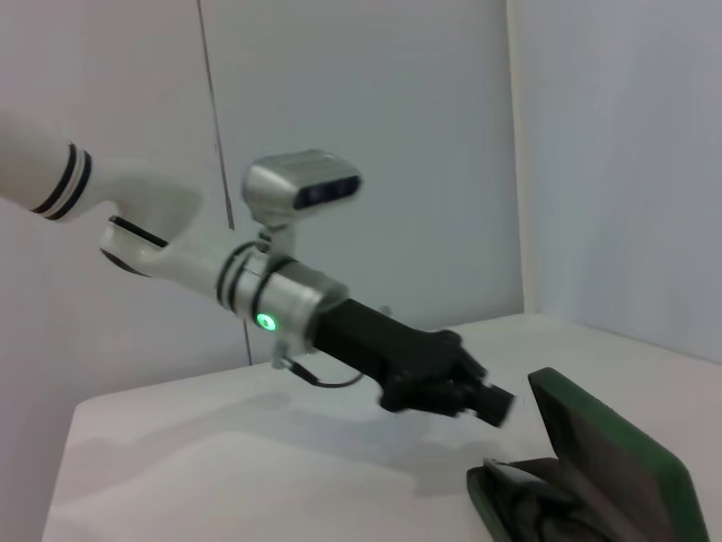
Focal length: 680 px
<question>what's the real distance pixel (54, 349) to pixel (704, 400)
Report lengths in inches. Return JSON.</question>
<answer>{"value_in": 24.7}</answer>
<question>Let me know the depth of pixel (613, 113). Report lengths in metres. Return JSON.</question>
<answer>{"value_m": 0.722}</answer>
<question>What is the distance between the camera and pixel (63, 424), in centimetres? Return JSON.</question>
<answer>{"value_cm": 73.9}</answer>
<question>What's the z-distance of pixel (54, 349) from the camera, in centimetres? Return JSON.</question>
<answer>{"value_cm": 72.1}</answer>
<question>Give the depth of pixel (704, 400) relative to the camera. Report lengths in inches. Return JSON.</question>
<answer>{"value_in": 23.0}</answer>
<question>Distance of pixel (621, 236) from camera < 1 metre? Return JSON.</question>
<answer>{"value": true}</answer>
